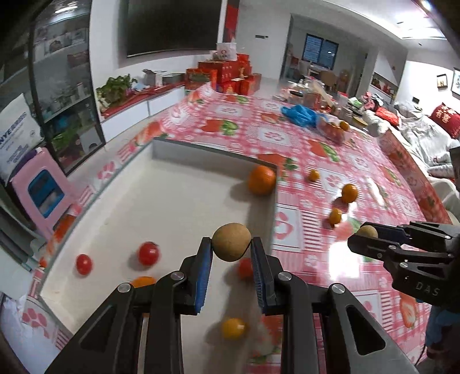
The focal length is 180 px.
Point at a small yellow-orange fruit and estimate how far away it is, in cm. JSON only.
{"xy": [233, 328], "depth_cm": 11.7}
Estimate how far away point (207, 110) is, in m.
0.458
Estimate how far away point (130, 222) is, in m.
0.192
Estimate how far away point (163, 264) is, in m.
0.164
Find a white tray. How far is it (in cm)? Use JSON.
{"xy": [172, 187], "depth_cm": 24.1}
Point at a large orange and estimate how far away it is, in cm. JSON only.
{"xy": [262, 179], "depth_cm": 22.7}
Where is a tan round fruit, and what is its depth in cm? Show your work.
Location: (231, 242)
Edge pixels: (221, 259), (239, 223)
Size in pixels = sqrt((239 - 221)^2 + (259 - 223)^2) = 40 px
Actual size ≈ 2.6 cm
Distance from the camera = focal length * actual size / size in pixels = 180 * 2.6 / 40 = 11.7 cm
